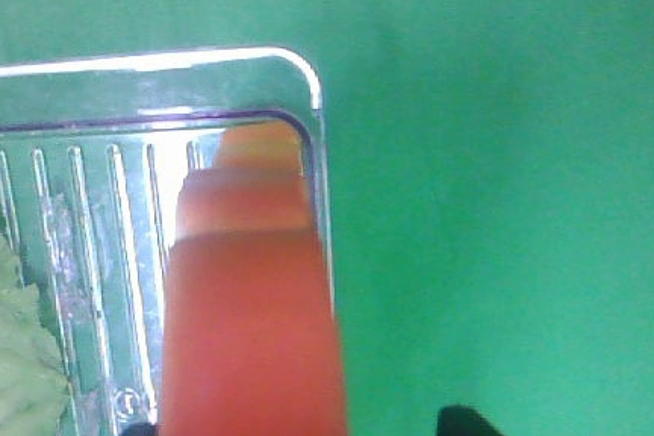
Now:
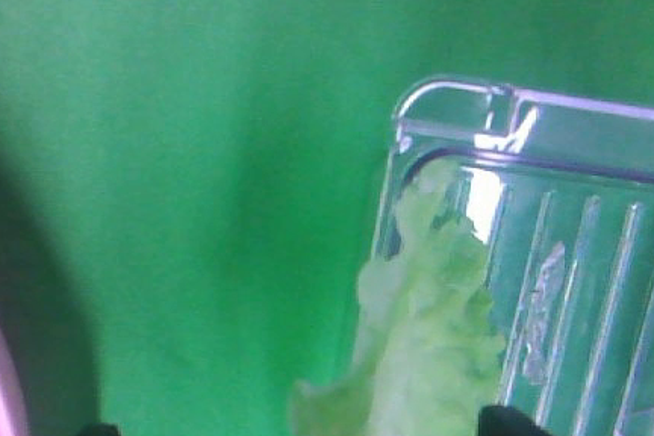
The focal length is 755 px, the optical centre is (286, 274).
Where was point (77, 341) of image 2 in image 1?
out of view
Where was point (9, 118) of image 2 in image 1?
out of view
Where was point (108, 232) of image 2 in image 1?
out of view
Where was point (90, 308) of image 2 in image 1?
out of view
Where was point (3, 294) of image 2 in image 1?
out of view
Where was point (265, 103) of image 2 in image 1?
out of view
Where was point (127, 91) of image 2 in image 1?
out of view
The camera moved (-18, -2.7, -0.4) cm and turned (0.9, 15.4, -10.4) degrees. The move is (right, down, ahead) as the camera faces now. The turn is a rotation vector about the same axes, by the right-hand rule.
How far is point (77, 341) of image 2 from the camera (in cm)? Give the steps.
Match in image 1: out of view, so can't triangulate
Estimated depth ≈ 19.4 cm
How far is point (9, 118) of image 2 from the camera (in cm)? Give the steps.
Match in image 1: out of view, so can't triangulate
Estimated depth ≈ 18.0 cm
